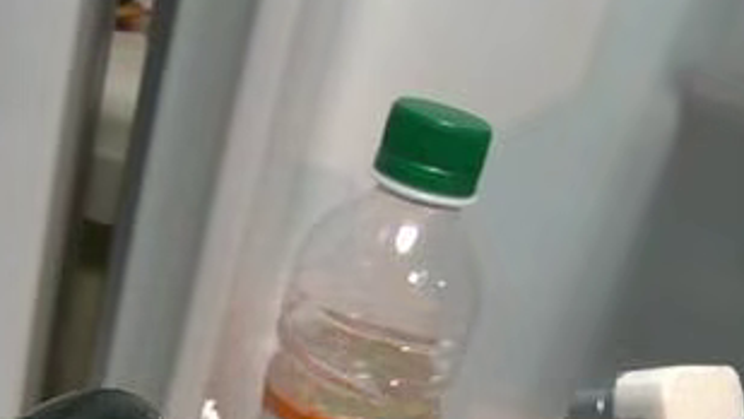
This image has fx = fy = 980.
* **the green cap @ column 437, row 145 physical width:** 0.03 meters.
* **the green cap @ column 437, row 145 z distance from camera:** 0.27 meters.
